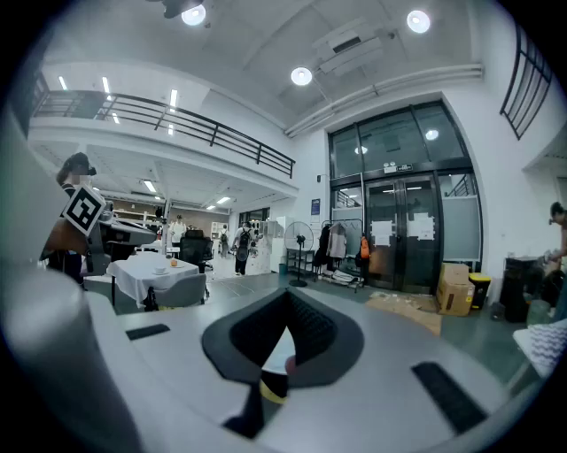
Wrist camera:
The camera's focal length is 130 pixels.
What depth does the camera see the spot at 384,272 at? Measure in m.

2.41

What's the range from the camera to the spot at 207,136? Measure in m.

2.47

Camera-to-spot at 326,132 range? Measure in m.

3.72

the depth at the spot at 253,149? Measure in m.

3.34

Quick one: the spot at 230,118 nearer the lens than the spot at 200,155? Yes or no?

no

